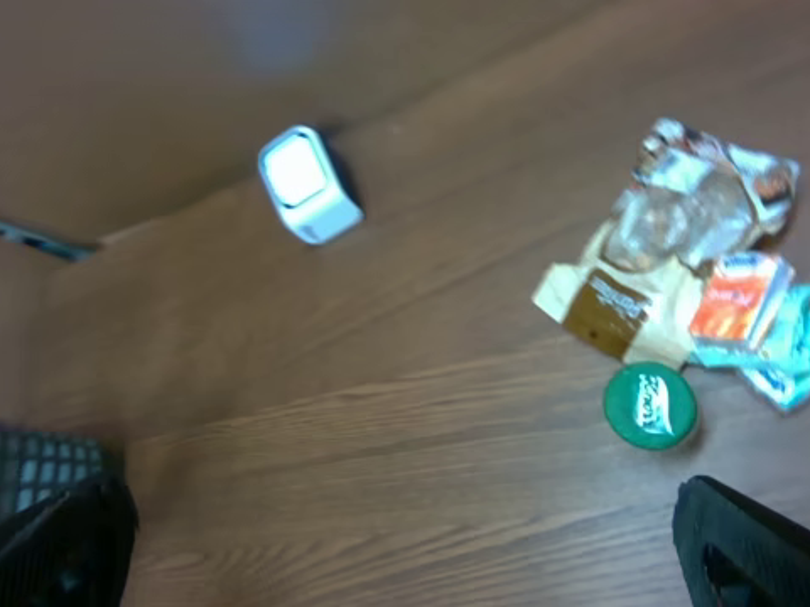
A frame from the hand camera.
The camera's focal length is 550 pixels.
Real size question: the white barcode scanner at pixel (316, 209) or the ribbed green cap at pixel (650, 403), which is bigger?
the white barcode scanner
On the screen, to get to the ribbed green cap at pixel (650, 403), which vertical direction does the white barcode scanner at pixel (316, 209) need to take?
down
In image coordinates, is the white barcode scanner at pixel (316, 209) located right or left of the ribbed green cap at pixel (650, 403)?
left
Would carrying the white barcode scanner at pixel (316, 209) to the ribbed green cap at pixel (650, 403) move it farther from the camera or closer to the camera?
closer
